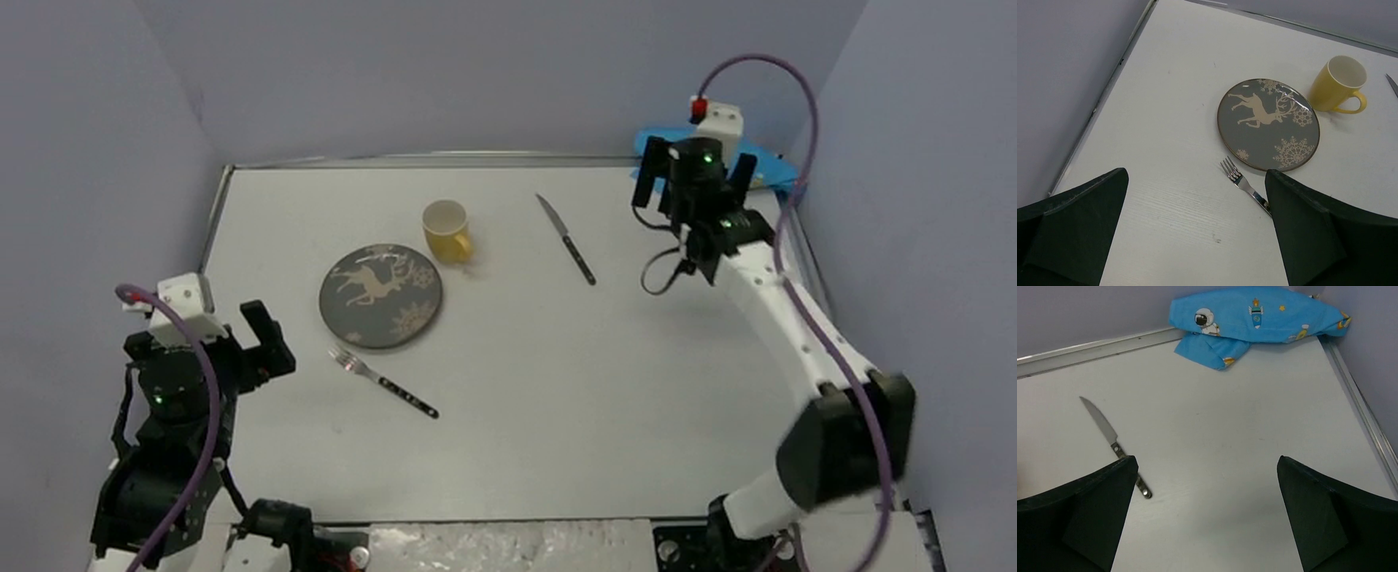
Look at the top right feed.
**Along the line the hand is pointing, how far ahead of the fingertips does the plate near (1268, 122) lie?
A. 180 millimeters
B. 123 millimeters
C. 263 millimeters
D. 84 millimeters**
C

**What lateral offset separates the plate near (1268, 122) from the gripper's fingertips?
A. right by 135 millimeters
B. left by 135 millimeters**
A

